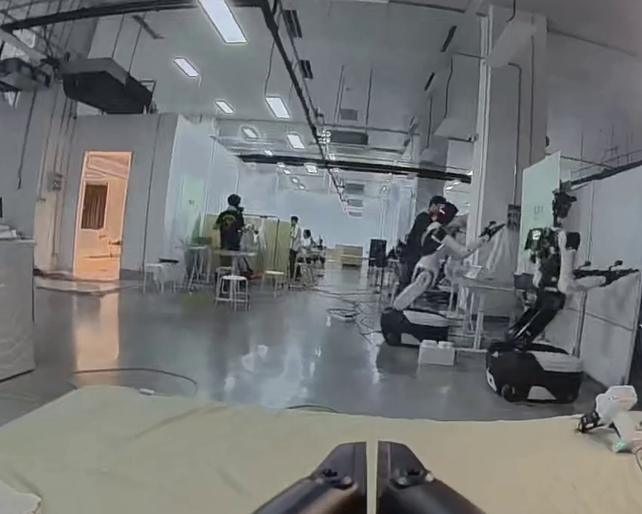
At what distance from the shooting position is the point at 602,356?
294.9cm

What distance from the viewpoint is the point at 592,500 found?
2.302 feet

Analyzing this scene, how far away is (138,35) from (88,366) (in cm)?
628.0

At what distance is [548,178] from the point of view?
3.897 m

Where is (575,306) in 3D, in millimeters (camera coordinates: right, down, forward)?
(2422, 471, 3607)

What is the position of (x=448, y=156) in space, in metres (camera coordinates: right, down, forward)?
(2.341, -1.893, 7.593)

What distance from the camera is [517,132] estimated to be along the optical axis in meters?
6.035

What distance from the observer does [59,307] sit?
465.1 centimetres

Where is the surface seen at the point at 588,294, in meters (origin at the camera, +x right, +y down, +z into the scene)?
(2.410, 0.333, 3.376)

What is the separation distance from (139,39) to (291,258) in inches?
192.24

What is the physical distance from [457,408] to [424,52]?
7.070 m

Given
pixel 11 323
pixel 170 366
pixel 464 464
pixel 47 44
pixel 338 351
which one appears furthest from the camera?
pixel 47 44

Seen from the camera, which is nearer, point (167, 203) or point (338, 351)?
point (338, 351)

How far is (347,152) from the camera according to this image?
8189mm

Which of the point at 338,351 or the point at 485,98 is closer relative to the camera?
the point at 338,351

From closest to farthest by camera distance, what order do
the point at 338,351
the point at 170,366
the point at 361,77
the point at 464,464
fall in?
the point at 464,464
the point at 170,366
the point at 338,351
the point at 361,77

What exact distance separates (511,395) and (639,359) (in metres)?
1.082

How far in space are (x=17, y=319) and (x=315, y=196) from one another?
603.1cm

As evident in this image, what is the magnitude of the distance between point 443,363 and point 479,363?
39.2 centimetres

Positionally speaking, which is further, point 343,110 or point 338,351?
point 343,110

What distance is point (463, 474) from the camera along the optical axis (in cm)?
87.3

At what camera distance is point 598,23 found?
544.5 cm

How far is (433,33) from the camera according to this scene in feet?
22.502
